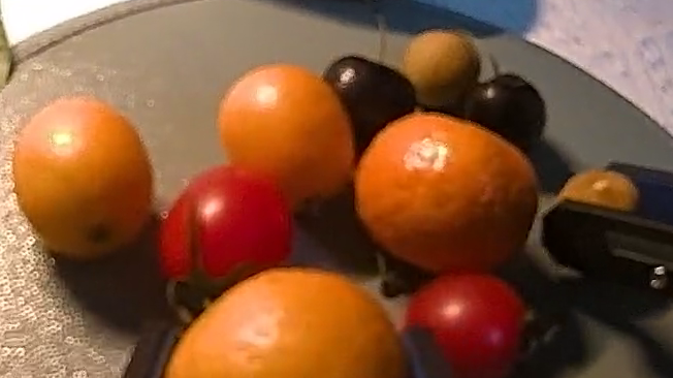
Prompt: Is the list [the brown longan, the large orange at [443, 192]] already sorted by image x from smallest to largest, with x growing rightward?
[A] no
[B] yes
Response: A

Prompt: Always grabbing the rightmost remaining item in view, which of the large orange at [443, 192] or the brown longan gets picked second?
[A] the brown longan
[B] the large orange
Response: B

